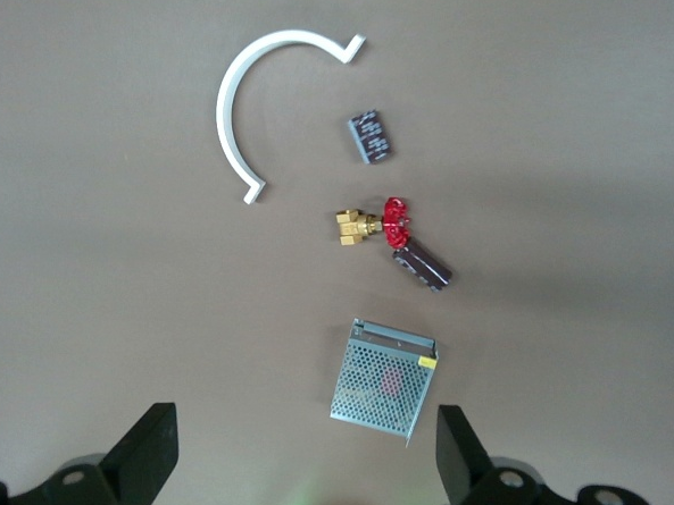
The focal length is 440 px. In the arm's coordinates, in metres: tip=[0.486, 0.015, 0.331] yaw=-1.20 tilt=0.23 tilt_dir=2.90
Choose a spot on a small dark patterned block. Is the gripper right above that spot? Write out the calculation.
Small dark patterned block: at (367, 129)
Spot straight below the gripper: (365, 237)
Error right in the picture ≈ 0.003 m
Error up in the picture ≈ 0.110 m
Picture right, in the arm's axes = (cos(yaw), sin(yaw)) = (cos(-1.20), sin(-1.20)) = (0.362, -0.932)
Picture up, in the arm's axes = (-sin(yaw), cos(yaw)) = (0.932, 0.362)
Move = error right * picture right + error up * picture up = 0.003 * (0.362, -0.932) + 0.110 * (0.932, 0.362) = (0.104, 0.037) m
New position = tip + move = (0.486, 0.015) + (0.104, 0.037) = (0.590, 0.052) m
Distance to move = sqrt(0.104^2 + 0.037^2) = 0.110 m
Lined up (within 0.02 m)? 0.110 >= 0.02, so no
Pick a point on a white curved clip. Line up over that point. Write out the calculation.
White curved clip: at (279, 39)
Spot straight below the gripper: (365, 237)
Error right in the picture ≈ -0.083 m
Error up in the picture ≈ 0.197 m
Picture right, in the arm's axes = (cos(yaw), sin(yaw)) = (cos(-1.20), sin(-1.20)) = (0.362, -0.932)
Picture up, in the arm's axes = (-sin(yaw), cos(yaw)) = (0.932, 0.362)
Move = error right * picture right + error up * picture up = -0.083 * (0.362, -0.932) + 0.197 * (0.932, 0.362) = (0.154, 0.149) m
New position = tip + move = (0.486, 0.015) + (0.154, 0.149) = (0.640, 0.164) m
Distance to move = sqrt(0.154^2 + 0.149^2) = 0.214 m
Lined up before moving (within 0.02 m)? 0.214 >= 0.02, so no
